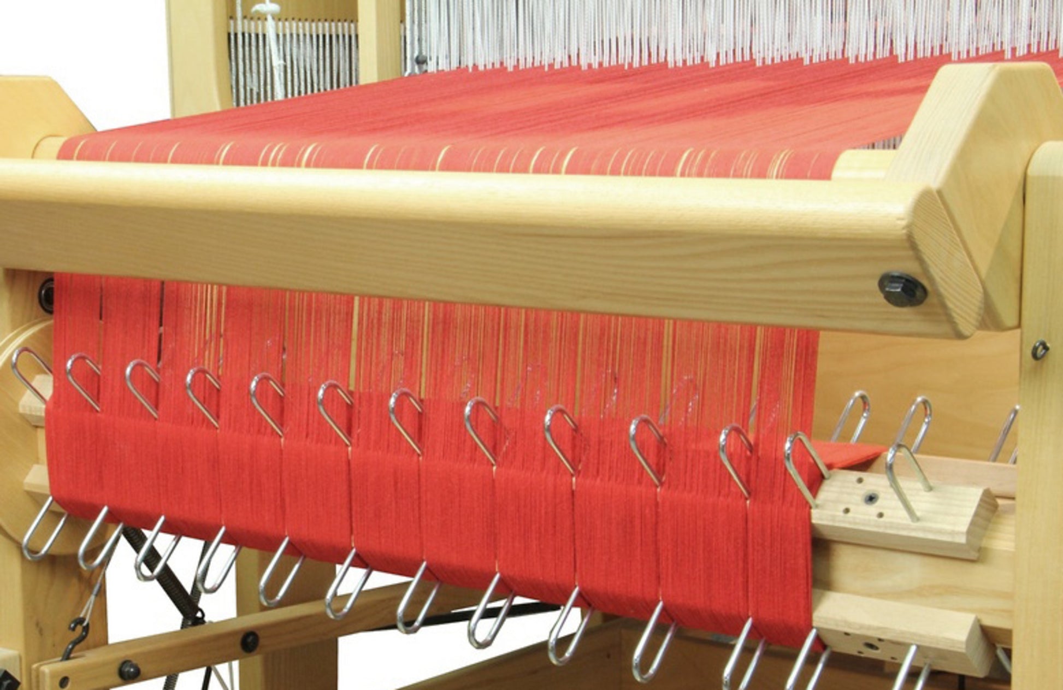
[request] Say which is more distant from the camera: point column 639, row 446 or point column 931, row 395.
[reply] point column 931, row 395
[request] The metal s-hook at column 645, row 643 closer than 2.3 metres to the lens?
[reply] yes
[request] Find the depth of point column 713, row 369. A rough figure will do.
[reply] 1.6 metres
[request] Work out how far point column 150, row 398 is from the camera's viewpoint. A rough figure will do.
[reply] 1.8 metres
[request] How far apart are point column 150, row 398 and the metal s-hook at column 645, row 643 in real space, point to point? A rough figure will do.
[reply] 0.4 metres
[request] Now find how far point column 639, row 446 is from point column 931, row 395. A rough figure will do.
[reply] 0.5 metres
